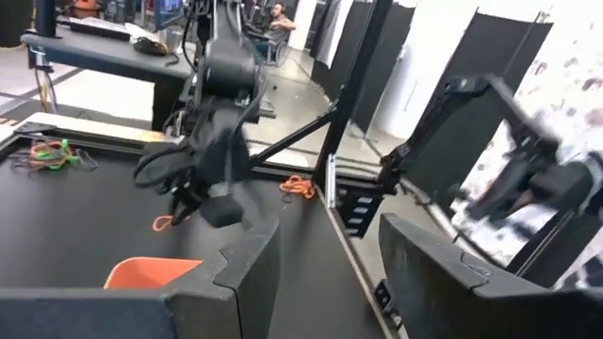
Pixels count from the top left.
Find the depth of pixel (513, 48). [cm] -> 229.8
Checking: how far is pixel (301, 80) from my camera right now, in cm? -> 596.3
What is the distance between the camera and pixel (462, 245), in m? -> 2.471
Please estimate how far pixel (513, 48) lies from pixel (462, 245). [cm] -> 157.8
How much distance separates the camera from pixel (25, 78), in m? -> 2.746
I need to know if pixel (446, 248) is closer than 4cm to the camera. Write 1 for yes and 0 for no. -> 0
